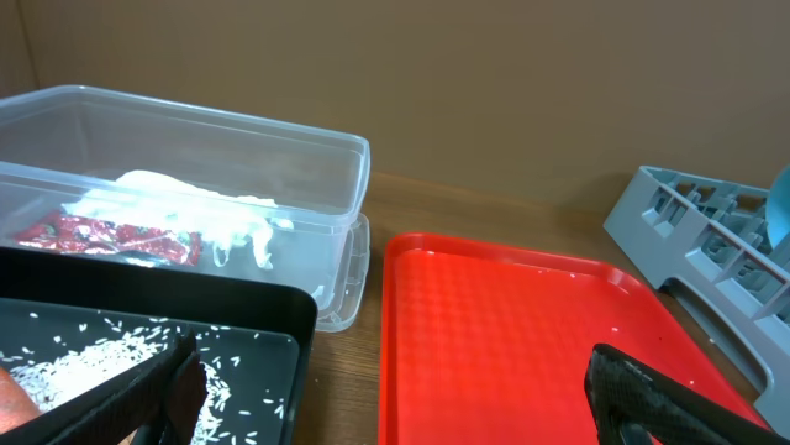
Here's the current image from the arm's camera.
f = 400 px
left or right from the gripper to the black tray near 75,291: Left.
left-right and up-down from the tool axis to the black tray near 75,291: Left: 23.2 centimetres and down: 9.8 centimetres.
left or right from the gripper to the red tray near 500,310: Right.
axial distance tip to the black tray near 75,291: 16.6 centimetres.
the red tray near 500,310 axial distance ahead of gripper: 23.8 centimetres.
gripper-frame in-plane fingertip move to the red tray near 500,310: Right: 10.1 centimetres and down: 17.1 centimetres.
